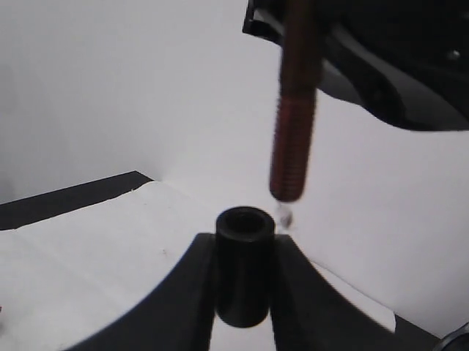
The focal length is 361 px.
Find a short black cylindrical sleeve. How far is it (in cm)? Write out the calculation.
Location: (245, 263)
Edges: (245, 206), (245, 327)
Apparent span = 327 - 206 = 121 px
Physical span ≈ 3.6 cm
Depth = focal length × physical span / apparent span = 361 × 3.6 / 121 = 10.7 cm
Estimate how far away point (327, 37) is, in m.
0.082
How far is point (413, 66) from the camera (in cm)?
9.5
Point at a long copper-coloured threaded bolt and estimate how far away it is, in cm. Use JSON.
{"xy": [293, 109], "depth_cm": 8.3}
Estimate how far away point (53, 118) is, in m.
1.009
